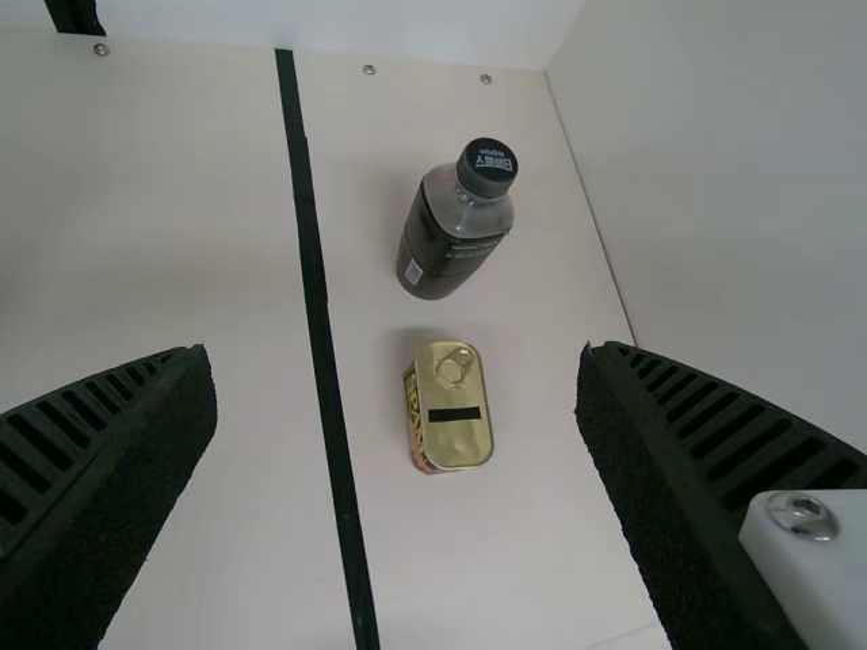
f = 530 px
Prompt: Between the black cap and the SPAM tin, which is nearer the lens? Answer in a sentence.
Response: The nearer one is the black cap.

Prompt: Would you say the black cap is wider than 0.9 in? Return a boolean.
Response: True

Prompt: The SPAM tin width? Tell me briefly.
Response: Probably around 2.4 in.

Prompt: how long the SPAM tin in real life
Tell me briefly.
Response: About 3.9 in.

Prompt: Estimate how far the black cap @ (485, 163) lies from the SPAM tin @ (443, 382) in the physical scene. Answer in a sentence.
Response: It comes to 6.6 in.

